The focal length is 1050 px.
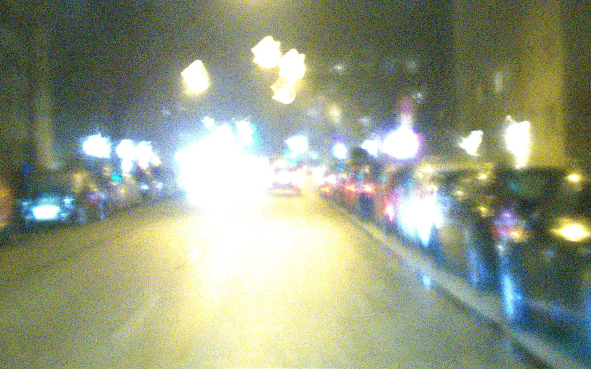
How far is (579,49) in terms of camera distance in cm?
3806

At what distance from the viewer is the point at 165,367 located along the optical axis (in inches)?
313

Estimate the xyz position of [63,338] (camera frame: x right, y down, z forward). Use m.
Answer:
(-2.02, 1.37, 9.25)

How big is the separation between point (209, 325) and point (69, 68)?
33.6m

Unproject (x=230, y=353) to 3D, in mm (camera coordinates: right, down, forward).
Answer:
(-509, 1380, 8494)

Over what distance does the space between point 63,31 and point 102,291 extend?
1204 inches

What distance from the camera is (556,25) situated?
41.3 meters

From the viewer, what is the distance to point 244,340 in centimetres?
905

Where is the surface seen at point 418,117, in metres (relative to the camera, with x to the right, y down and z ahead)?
(4.58, -2.31, 38.74)

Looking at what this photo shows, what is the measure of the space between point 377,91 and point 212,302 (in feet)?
92.0

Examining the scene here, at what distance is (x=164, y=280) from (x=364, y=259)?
13.1ft

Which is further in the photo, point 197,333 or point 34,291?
point 34,291

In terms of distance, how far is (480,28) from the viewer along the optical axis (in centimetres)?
6685

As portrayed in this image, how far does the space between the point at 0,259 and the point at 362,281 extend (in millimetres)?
6692

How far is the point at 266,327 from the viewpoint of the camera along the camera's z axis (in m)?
9.74

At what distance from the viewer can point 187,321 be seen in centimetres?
996

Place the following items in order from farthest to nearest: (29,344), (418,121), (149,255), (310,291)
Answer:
(418,121) → (149,255) → (310,291) → (29,344)

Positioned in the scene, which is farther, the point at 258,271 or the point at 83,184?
the point at 83,184

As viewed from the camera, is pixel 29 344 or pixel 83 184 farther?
pixel 83 184

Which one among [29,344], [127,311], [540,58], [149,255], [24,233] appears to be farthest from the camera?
[540,58]

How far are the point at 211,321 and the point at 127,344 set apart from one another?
1.54m

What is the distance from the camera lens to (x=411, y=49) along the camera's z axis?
38602 mm

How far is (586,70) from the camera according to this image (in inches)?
1496
